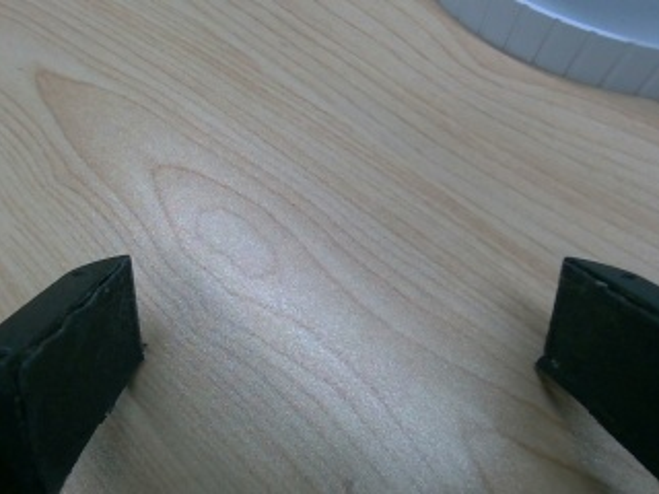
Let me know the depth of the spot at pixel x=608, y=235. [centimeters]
11.4 cm
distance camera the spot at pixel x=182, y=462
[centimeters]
8.5 cm
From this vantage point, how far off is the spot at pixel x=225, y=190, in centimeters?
11.5 cm
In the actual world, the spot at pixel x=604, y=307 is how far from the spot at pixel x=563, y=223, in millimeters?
46 mm
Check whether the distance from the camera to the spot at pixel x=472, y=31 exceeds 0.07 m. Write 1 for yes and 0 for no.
1
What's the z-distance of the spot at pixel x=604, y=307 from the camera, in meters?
0.074 m
